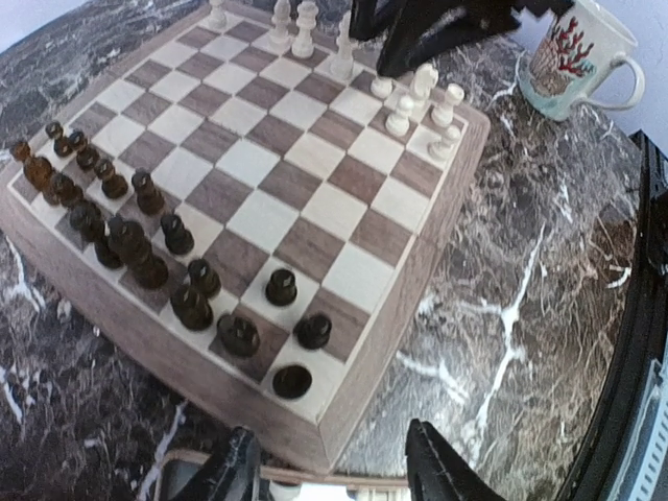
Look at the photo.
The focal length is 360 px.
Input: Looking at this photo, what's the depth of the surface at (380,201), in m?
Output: 0.21 metres.
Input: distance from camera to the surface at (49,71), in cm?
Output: 26 centimetres.
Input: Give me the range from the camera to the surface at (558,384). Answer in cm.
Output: 21 centimetres.
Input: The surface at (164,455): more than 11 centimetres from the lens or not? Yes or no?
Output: Yes.
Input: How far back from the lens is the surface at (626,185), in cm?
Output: 33 centimetres.
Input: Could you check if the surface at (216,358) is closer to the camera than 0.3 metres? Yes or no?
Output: Yes.
